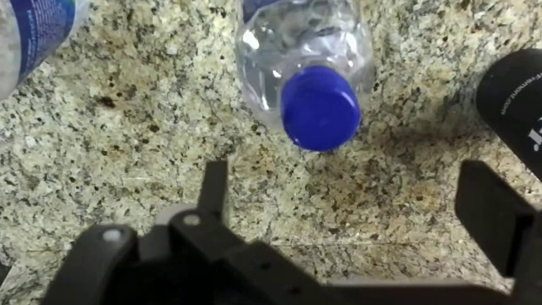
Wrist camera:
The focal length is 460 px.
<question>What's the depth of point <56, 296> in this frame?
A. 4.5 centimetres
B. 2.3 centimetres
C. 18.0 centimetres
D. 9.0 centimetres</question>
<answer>D</answer>
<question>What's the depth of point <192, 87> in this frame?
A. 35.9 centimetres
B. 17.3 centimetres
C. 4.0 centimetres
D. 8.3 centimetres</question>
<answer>A</answer>
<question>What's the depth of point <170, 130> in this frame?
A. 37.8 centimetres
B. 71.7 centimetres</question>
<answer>A</answer>
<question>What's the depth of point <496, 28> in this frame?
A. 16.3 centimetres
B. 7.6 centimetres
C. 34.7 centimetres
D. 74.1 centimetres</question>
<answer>C</answer>
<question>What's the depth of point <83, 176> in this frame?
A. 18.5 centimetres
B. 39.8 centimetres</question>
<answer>B</answer>
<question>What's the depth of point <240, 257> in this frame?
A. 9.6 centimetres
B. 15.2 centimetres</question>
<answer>A</answer>
